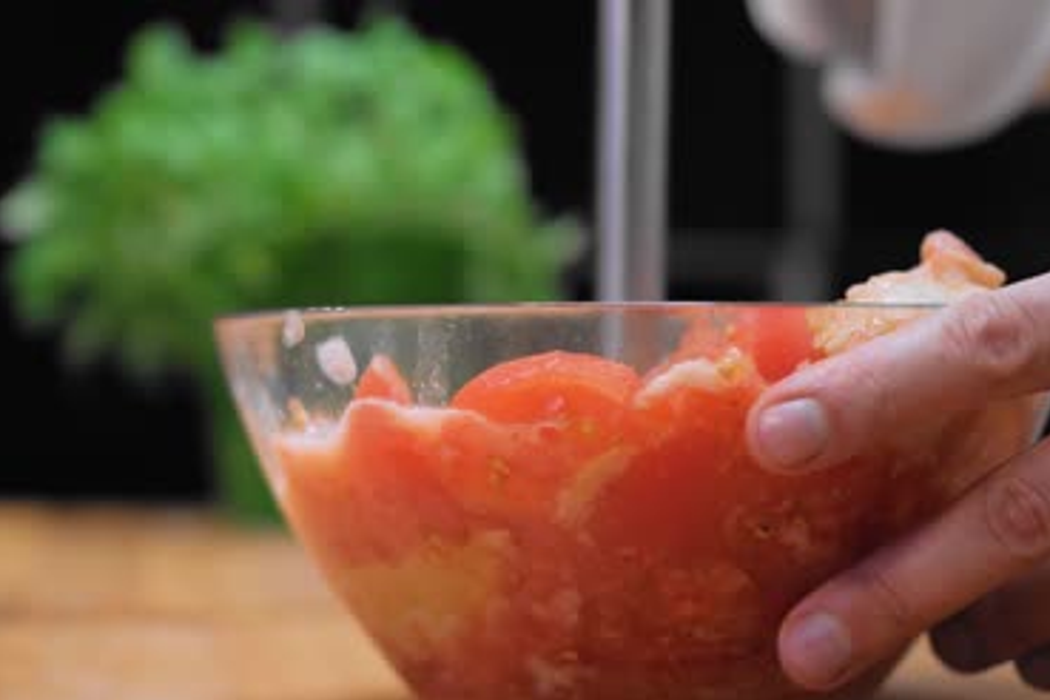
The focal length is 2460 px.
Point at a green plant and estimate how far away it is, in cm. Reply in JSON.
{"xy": [274, 192], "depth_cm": 82.4}
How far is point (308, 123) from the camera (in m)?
0.851
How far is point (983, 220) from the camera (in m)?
1.180
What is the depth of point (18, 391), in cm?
106.6
